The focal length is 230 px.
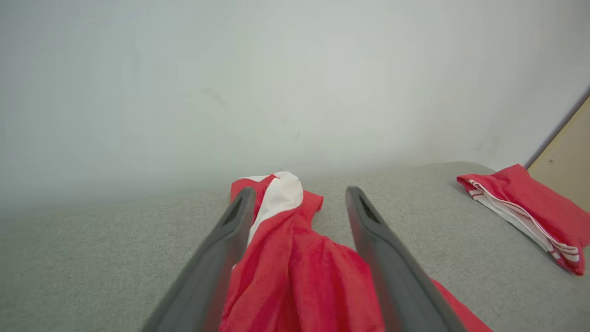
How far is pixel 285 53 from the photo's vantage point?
0.382 meters

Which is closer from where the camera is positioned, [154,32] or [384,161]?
[154,32]

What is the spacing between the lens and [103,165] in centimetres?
38.4

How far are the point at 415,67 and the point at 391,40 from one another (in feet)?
0.327

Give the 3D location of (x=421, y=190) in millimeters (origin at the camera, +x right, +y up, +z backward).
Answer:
(211, -24, -371)

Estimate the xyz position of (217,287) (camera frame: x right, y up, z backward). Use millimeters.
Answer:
(-23, -33, -66)

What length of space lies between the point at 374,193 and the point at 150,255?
295 millimetres

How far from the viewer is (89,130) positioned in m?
0.346

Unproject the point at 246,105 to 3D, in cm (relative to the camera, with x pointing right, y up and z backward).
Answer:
(-8.8, 12.9, -41.1)

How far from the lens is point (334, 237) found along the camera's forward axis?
0.841ft

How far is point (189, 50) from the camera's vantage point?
33.4 cm

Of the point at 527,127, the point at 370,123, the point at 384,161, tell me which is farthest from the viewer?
the point at 527,127

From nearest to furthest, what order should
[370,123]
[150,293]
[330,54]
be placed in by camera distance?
[150,293], [330,54], [370,123]

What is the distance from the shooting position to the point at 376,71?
18.22 inches

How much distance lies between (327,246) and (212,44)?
0.336 m

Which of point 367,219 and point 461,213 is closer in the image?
point 367,219

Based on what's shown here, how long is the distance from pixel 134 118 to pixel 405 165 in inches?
26.91

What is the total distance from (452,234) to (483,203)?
13.0 cm

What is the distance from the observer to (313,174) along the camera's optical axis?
0.566m

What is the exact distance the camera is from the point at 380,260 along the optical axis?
0.070 meters

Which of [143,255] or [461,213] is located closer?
[143,255]

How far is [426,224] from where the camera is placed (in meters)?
0.298

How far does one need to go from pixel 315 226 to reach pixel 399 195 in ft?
0.536
